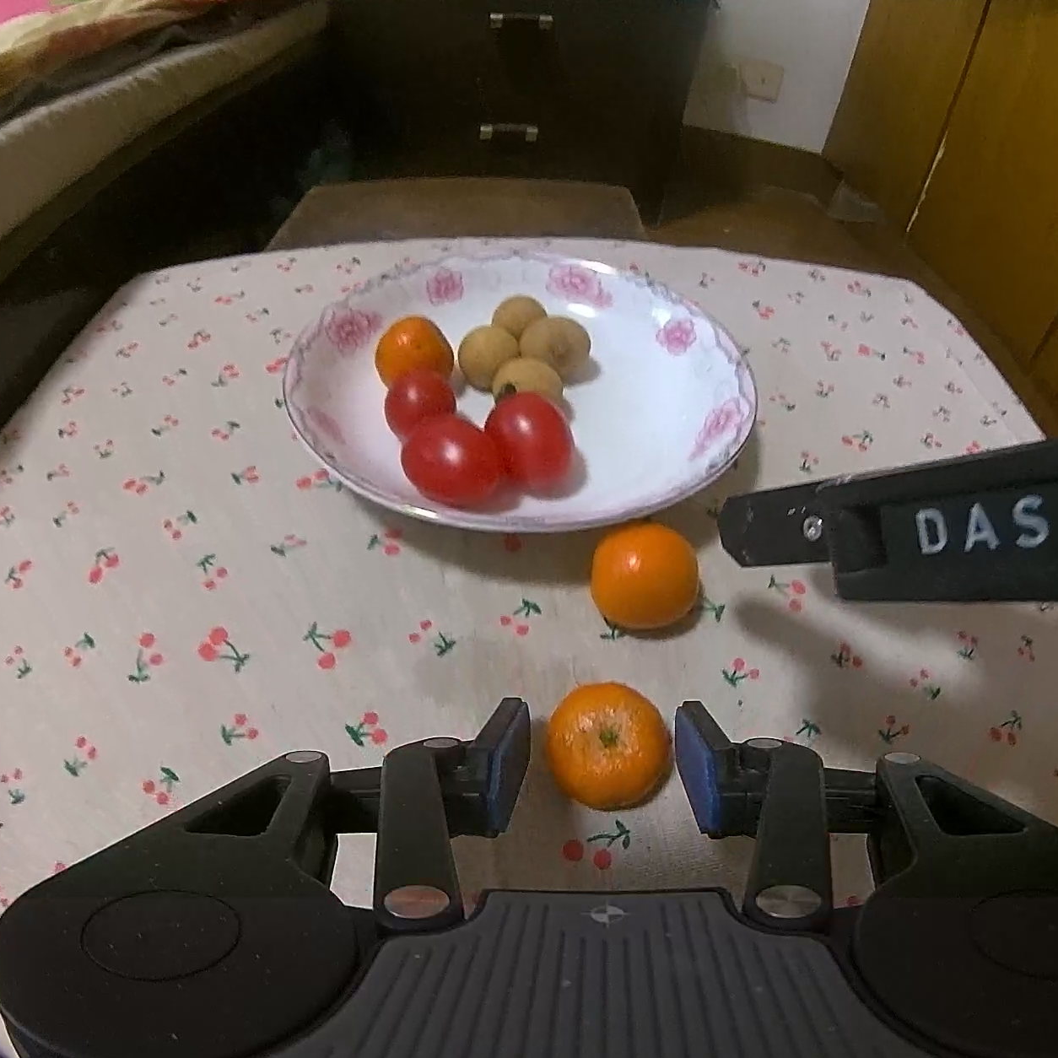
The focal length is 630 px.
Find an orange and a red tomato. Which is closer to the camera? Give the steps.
Orange: pixel (606, 747), depth ≈ 16.0 cm
Red tomato: pixel (450, 462), depth ≈ 19.8 cm
Comparison: 16.0 < 19.8
Answer: orange
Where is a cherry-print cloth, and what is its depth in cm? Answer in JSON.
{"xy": [165, 603], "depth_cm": 18.0}
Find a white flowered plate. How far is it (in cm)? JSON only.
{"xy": [661, 402], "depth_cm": 26.6}
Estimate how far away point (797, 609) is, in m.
0.222
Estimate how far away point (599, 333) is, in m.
0.292
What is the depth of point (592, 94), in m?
0.787
